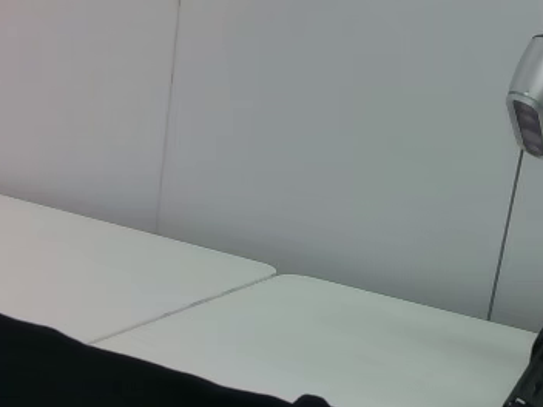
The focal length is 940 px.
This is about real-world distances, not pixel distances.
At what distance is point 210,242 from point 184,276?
12.5 cm

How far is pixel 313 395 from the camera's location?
0.584 m

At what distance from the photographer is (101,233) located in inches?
36.72

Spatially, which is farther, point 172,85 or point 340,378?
point 172,85

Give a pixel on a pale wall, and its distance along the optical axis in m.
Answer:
(324, 73), 0.876 m

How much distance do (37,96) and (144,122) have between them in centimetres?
12.4

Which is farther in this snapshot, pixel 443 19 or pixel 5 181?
pixel 5 181

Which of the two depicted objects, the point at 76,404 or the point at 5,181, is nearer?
the point at 76,404

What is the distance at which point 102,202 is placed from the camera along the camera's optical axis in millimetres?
989

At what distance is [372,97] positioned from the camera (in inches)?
33.91

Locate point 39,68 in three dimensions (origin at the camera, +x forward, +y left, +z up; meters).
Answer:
(0.995, 0.235, 0.136)

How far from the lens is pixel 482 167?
82.8 cm

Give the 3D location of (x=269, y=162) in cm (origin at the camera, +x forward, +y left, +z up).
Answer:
(91.0, 0.2, 3.9)

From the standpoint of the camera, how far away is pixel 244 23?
2.957ft

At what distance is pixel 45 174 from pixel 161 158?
13.8 centimetres

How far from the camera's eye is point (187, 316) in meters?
0.725

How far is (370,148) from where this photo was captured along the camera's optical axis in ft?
2.846

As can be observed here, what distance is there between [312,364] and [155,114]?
1.259ft
